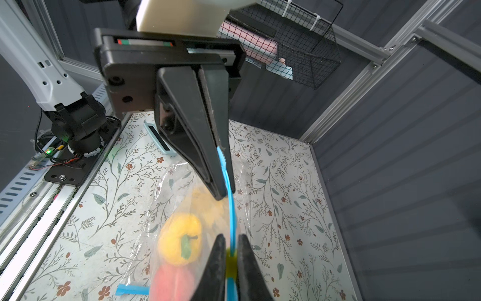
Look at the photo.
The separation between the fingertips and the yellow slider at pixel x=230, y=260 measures 14 millimetres.
